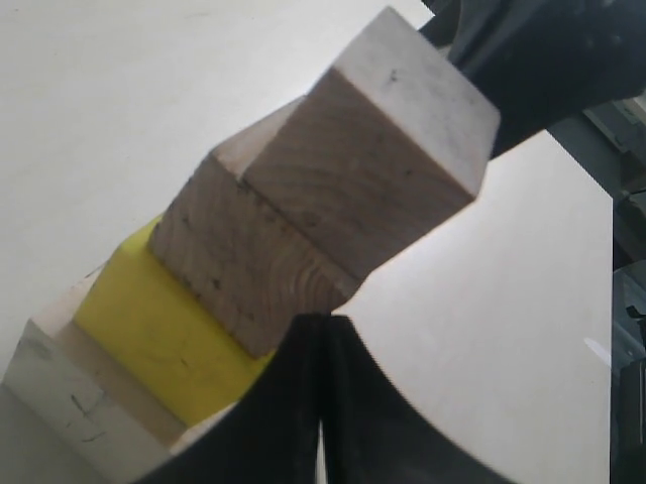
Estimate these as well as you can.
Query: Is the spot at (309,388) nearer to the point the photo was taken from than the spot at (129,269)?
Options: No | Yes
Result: Yes
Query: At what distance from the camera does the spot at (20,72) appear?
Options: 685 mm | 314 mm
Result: 314 mm
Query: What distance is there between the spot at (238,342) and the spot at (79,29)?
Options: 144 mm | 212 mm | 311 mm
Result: 311 mm
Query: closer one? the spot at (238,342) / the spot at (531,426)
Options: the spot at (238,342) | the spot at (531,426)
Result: the spot at (238,342)
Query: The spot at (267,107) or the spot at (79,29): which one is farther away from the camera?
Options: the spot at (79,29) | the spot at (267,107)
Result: the spot at (267,107)
